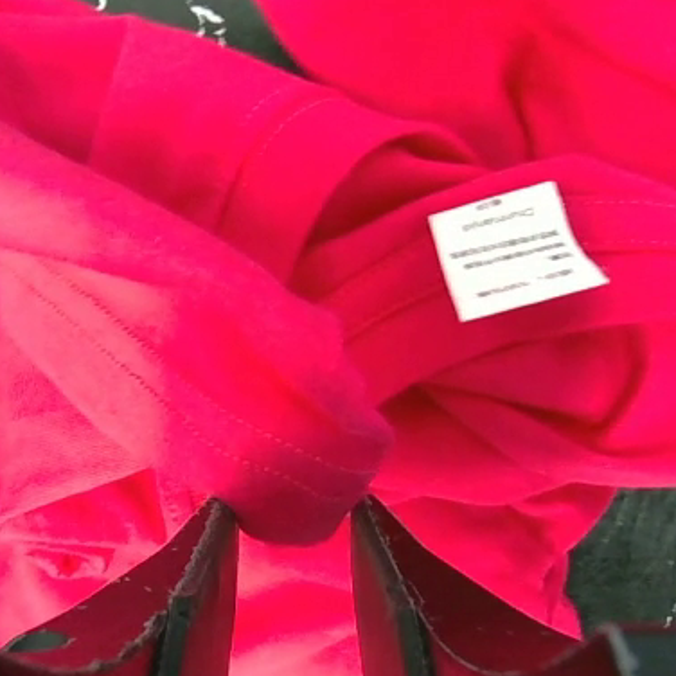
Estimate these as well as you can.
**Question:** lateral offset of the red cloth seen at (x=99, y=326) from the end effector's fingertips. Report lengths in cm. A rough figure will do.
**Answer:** Left: 4 centimetres

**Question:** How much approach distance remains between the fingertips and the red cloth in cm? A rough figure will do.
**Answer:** 3 centimetres

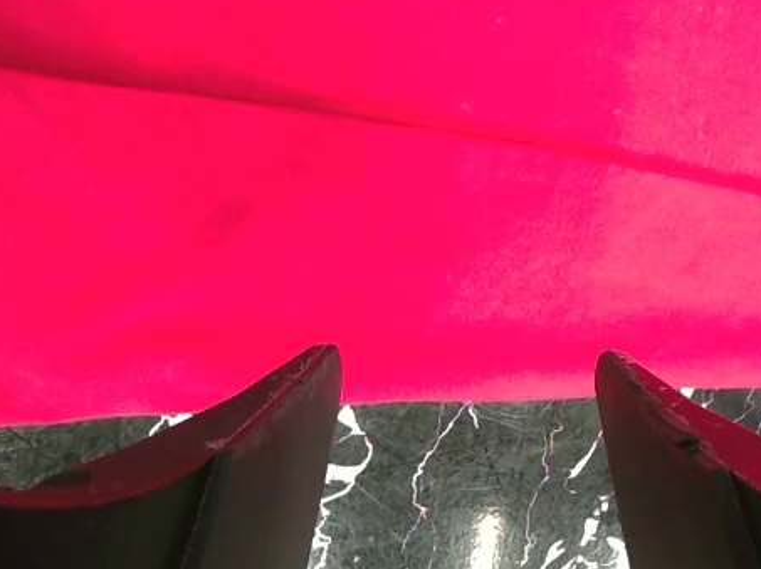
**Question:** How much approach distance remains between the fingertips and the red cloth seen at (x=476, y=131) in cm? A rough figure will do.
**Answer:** 9 centimetres

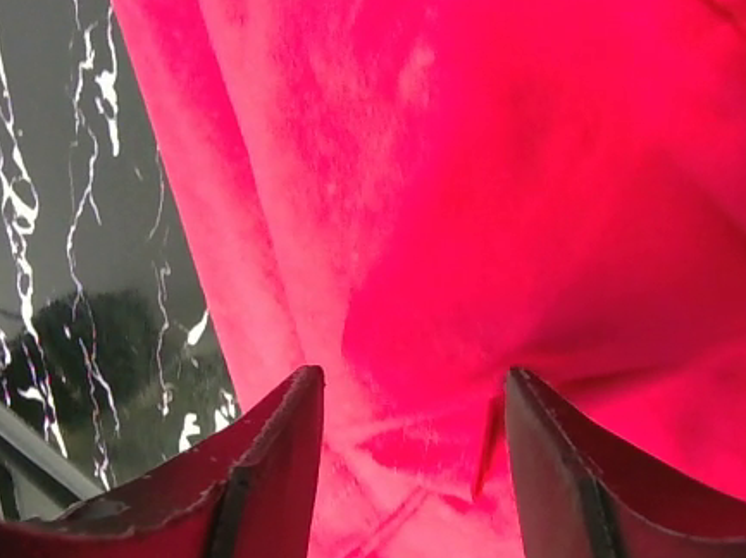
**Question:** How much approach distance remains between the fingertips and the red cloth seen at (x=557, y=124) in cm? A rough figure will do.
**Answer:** 2 centimetres

